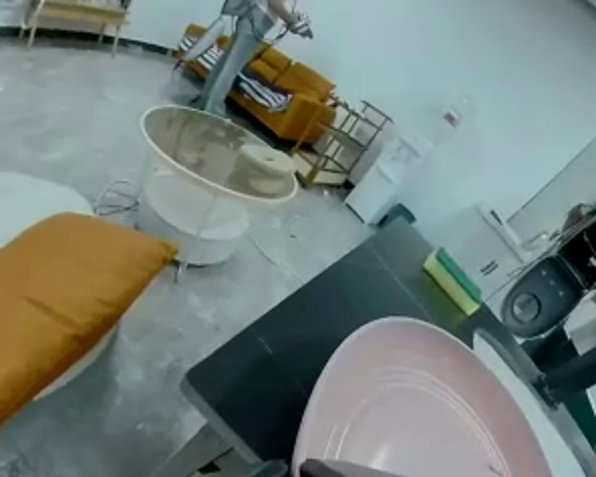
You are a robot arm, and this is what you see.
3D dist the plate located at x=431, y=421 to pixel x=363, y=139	2953 millimeters
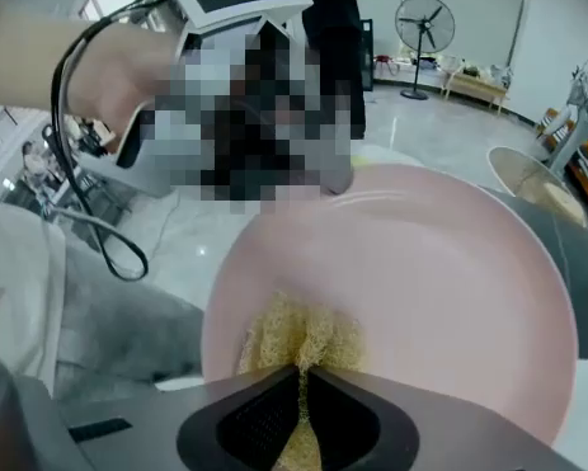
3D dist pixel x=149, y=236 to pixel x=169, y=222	257 millimeters
